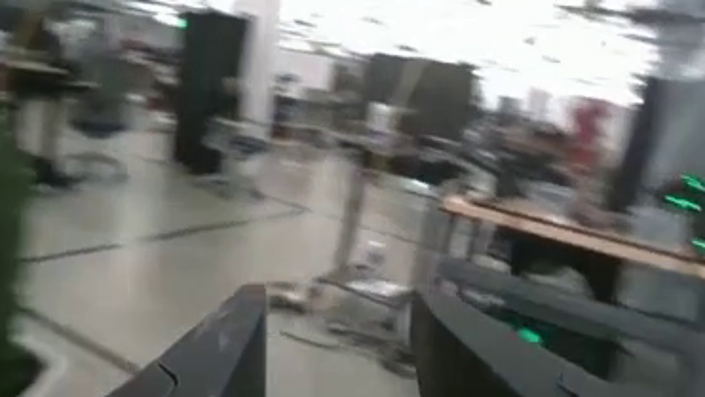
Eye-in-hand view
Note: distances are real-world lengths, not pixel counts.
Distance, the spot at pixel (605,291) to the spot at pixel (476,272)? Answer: roughly 75 centimetres
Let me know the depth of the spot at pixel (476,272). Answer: roughly 293 centimetres
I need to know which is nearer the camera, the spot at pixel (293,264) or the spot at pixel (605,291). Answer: the spot at pixel (605,291)
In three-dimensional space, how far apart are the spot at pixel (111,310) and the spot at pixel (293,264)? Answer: roughly 143 centimetres
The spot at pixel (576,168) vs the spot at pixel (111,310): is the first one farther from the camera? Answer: yes
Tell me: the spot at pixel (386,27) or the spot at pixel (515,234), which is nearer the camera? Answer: the spot at pixel (515,234)
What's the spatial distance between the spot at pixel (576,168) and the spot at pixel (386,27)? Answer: roughly 185 centimetres
